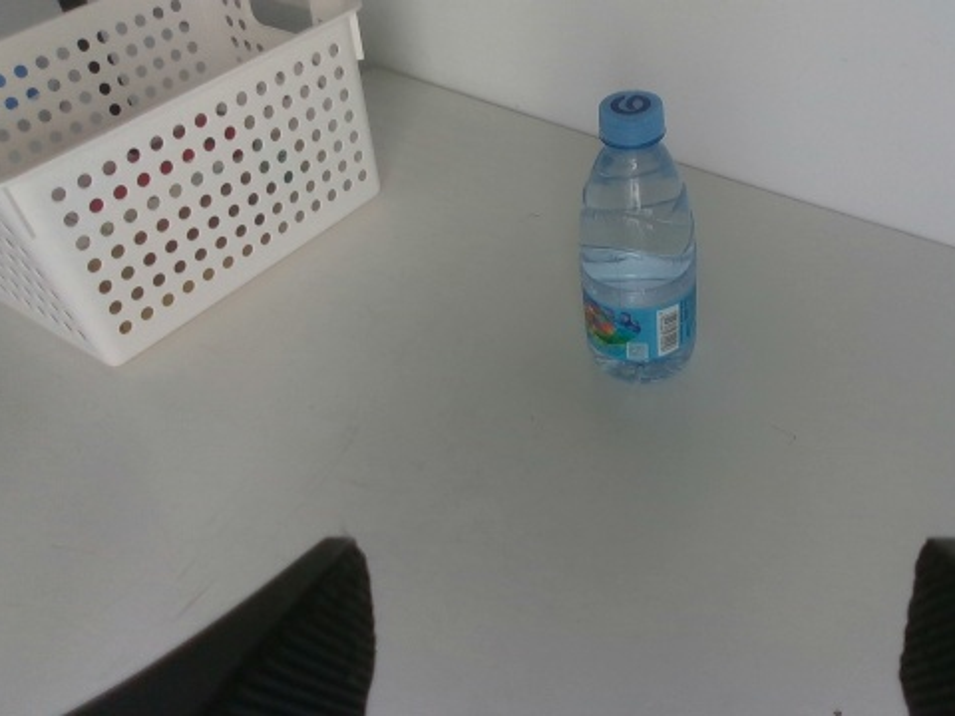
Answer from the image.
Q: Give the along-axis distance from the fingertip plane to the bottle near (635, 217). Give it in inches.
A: It's 13.6 in.
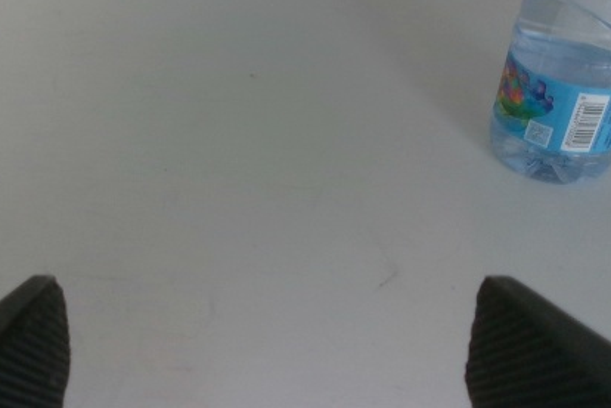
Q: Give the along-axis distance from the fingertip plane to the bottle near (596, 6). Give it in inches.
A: It's 7.7 in.
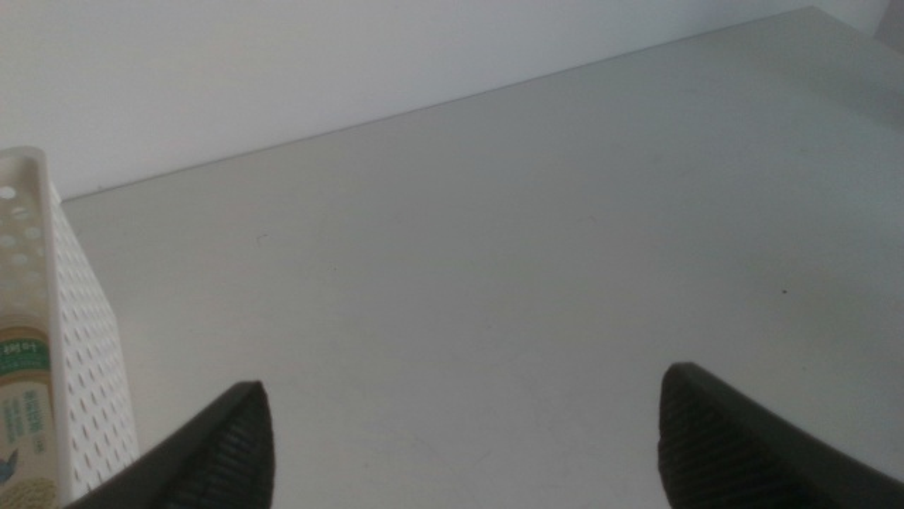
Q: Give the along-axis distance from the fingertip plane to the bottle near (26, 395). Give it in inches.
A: It's 8.0 in.
